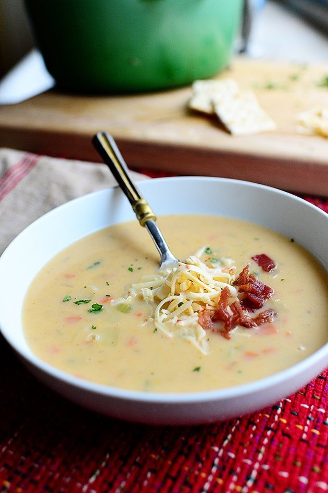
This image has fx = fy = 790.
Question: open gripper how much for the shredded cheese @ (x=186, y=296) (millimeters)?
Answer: 68 mm

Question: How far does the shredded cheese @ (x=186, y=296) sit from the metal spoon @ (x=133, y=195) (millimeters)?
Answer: 128 mm

